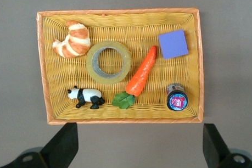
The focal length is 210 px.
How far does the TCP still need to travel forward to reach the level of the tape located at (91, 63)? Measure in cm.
37.6 cm
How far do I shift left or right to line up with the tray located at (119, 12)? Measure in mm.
left by 72 mm
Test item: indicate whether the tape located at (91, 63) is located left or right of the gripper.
left
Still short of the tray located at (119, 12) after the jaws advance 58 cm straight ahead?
no
